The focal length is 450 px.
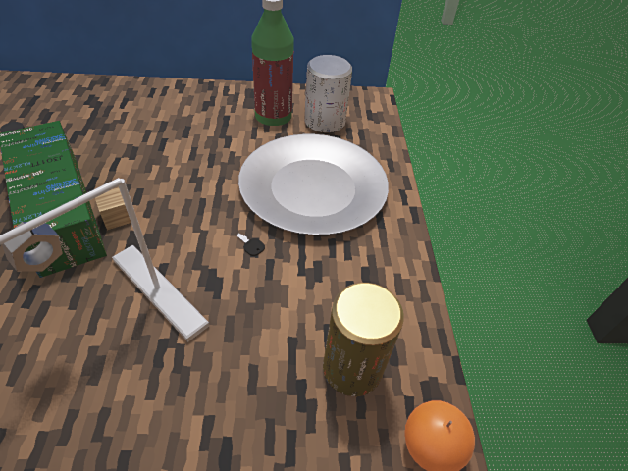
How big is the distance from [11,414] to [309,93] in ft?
1.930

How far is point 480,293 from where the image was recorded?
1.704 m

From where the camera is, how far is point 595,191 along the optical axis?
2.142 meters

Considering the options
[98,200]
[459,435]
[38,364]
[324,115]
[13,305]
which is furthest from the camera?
[324,115]

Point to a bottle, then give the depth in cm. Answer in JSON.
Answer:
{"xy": [273, 66], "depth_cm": 71.1}

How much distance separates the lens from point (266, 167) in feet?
2.307

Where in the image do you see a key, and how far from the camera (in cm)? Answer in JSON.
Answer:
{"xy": [252, 245], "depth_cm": 60.4}

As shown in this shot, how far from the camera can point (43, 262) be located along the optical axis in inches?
15.83

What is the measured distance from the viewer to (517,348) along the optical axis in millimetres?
1557

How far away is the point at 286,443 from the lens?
0.443 metres

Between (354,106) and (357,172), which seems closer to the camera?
(357,172)

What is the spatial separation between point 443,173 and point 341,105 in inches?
60.25

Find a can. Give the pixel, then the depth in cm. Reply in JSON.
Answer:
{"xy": [361, 338], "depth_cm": 38.9}

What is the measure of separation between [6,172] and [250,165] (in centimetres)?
32.0

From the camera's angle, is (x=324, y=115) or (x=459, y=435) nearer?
(x=459, y=435)

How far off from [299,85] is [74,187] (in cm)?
48.6

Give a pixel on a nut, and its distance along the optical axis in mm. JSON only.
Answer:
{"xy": [38, 254], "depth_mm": 407}

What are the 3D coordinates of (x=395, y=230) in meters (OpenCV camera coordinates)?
(0.117, -0.008, 0.644)

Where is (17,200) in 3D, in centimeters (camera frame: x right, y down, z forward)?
(-35.9, -4.2, 54.3)

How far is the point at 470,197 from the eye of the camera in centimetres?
206.2

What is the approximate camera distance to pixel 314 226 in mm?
621
